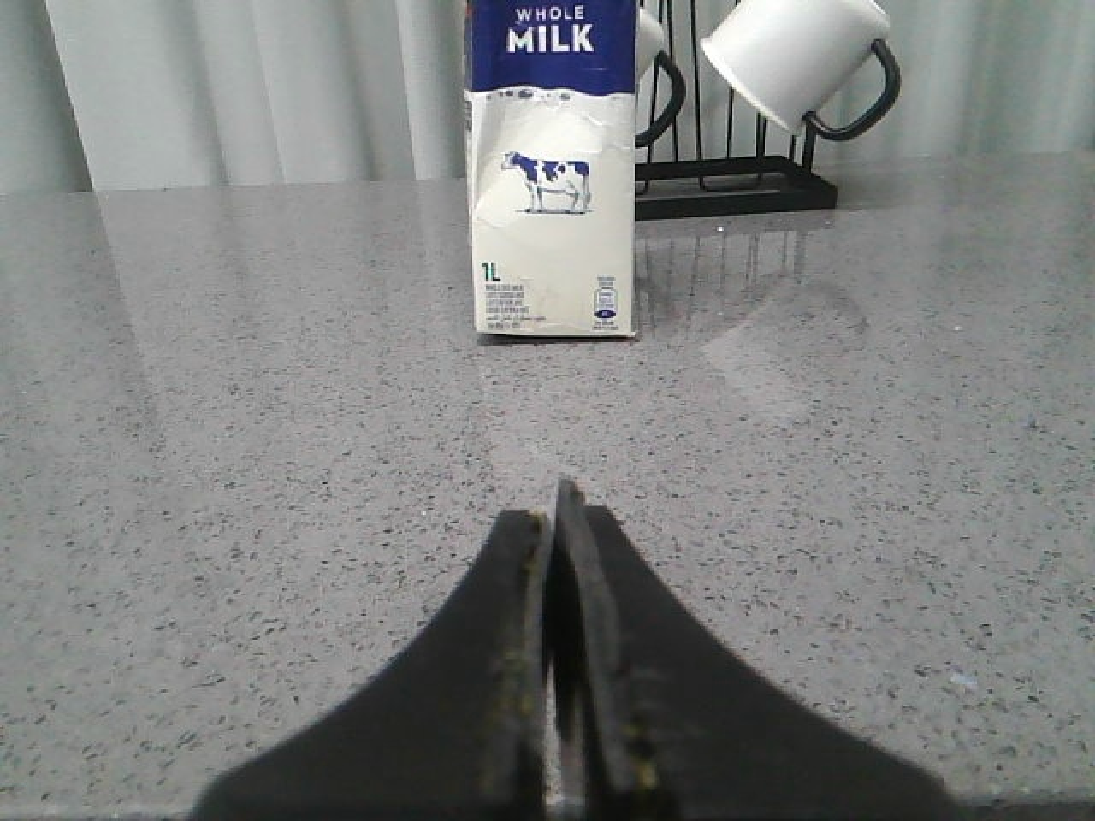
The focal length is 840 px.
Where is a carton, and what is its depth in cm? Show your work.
Position in the image: (550, 67)
Edges: (467, 168), (632, 168)
Apparent size = 632 − 467 = 165 px
Actual size ≈ 7.1 cm
Depth = focal length × actual size ÷ apparent size = 840 × 7.1 ÷ 165 = 36.1 cm
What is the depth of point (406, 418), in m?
0.33
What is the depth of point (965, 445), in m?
0.29
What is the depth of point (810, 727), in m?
0.07
